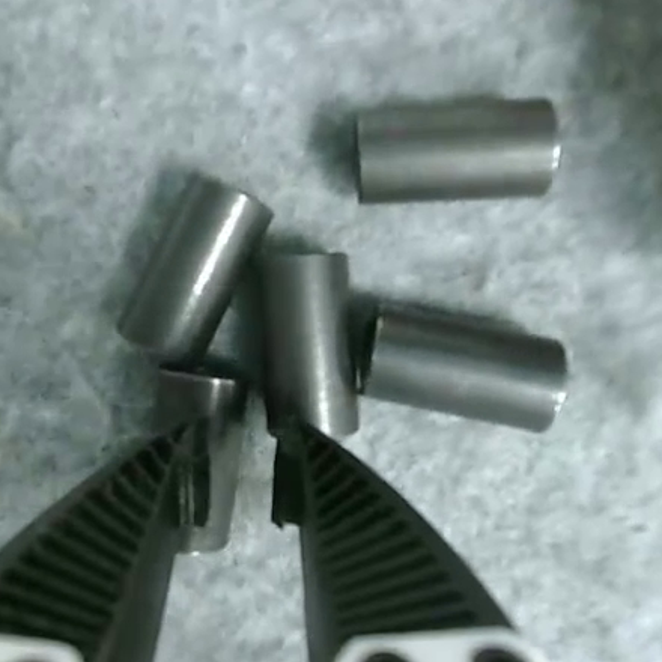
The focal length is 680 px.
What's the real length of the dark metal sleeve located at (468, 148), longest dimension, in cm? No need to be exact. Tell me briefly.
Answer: Around 3 cm long.
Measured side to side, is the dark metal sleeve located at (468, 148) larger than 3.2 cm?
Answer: no
